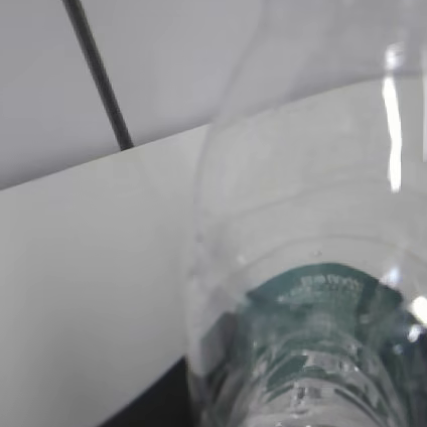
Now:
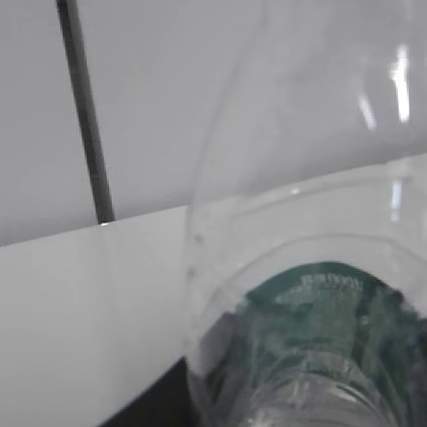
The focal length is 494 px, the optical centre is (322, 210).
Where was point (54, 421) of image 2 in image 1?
[126, 323]
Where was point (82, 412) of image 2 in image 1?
[142, 317]
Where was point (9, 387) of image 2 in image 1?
[92, 300]
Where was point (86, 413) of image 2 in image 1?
[145, 317]
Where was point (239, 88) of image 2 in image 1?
[232, 32]
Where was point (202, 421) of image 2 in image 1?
on the gripper
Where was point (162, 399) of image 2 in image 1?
on the gripper
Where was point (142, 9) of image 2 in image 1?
out of view
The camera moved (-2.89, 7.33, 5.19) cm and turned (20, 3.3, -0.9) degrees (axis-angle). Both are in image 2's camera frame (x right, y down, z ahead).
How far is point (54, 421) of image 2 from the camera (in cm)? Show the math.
Match in image 1: (126, 323)
Lens distortion: small
Corrected for the turn = (126, 323) rotated by (-20, -3.3, 0.9) degrees = (53, 532)
Parallax in y = 532 - 421 = 111 px
Pixels from centre = 532 - 210 = 322 px
Depth = (focal length × move down - pixels from centre × move ahead) / parallax = (494 × 7.33 - 322 × 5.19) / 111 = (3621.02 - 1671.18) / 111 = 1949.84 / 111 = 17.6 cm
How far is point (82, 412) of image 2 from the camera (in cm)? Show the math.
Match in image 1: (142, 317)
Lens distortion: small
Corrected for the turn = (142, 317) rotated by (-20, -3.3, 0.9) degrees = (74, 523)
Parallax in y = 523 - 412 = 111 px
Pixels from centre = 523 - 210 = 313 px
Depth = (focal length × move down - pixels from centre × move ahead) / parallax = (494 × 7.33 - 313 × 5.19) / 111 = (3621.02 - 1624.47) / 111 = 1996.55 / 111 = 18.0 cm
